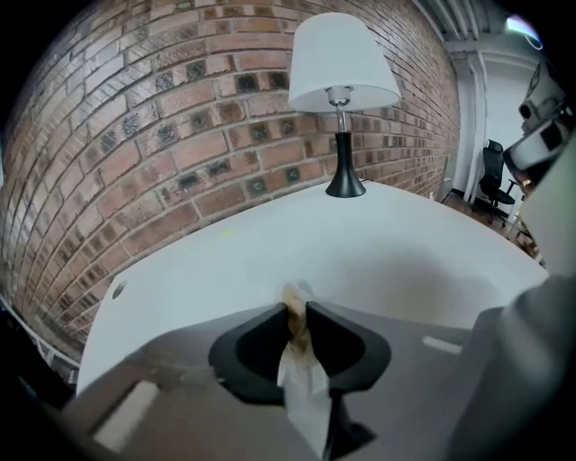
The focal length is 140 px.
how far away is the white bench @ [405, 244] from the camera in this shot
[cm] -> 14.6 centimetres.
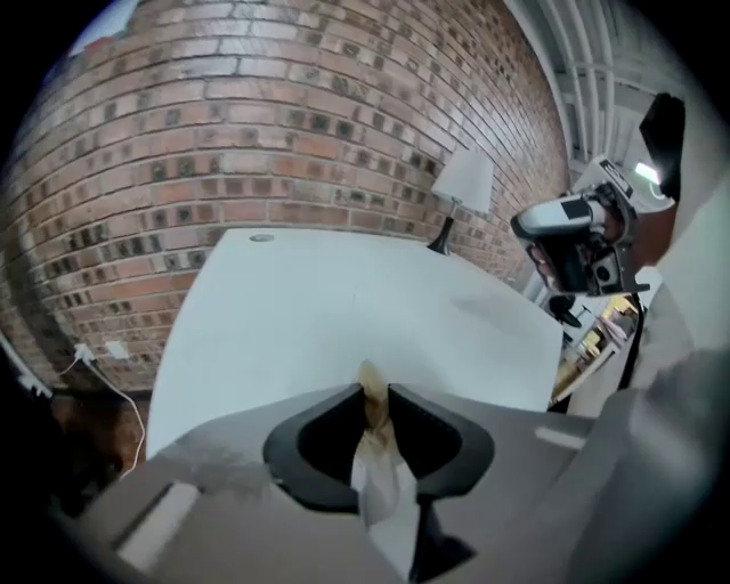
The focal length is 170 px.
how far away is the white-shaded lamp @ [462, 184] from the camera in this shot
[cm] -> 43.9 centimetres.
